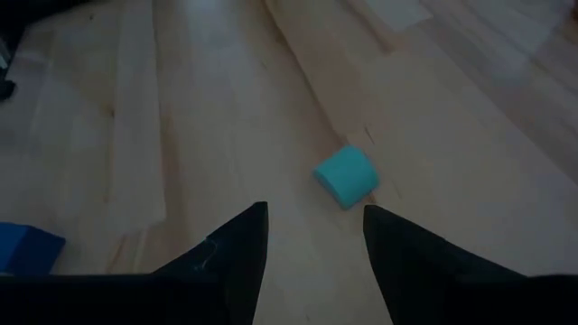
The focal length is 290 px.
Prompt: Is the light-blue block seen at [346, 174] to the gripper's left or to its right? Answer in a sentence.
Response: The side of the gripper that the light-blue block seen at [346, 174] is on is the right.

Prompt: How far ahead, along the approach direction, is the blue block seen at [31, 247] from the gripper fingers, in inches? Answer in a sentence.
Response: Ignoring sideways offset, the blue block seen at [31, 247] is ahead of the fingertips along the gripper's axis by 2.7 in.

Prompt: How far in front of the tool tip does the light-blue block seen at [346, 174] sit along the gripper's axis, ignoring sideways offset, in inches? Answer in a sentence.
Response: For the fingertips to be even with the light-blue block seen at [346, 174], the arm must advance 3.0 in.

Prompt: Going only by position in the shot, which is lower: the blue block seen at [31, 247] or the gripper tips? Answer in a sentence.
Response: In the shot, the blue block seen at [31, 247] appears lower than the gripper tips.

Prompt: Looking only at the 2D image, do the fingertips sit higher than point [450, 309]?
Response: Yes.

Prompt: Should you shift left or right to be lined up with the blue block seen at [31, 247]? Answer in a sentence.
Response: To center on the blue block seen at [31, 247], the arm must translate left.

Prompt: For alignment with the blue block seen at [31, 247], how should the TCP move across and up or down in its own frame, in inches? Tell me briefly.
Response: Move the gripper 7.4 in left and 2.6 in down.

